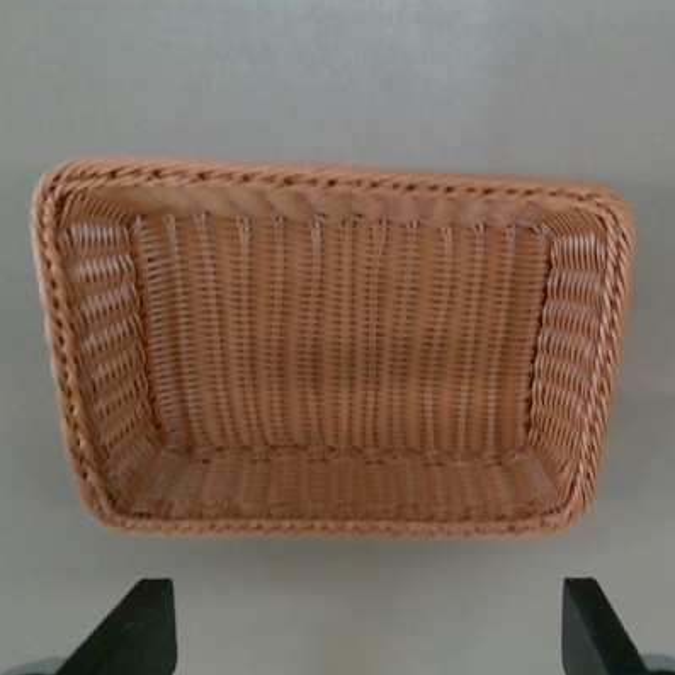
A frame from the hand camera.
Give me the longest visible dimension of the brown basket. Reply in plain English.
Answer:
Probably 0.342 meters.
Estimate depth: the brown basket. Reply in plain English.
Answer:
Estimated at 0.458 meters.
